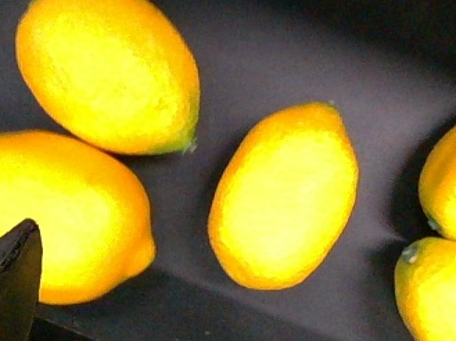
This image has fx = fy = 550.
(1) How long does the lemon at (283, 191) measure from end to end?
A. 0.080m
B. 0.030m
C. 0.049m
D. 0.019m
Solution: A. 0.080m
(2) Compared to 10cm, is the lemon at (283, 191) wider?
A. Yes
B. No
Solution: B. No
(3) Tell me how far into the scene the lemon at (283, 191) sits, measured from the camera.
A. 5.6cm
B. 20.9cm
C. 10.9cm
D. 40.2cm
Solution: B. 20.9cm
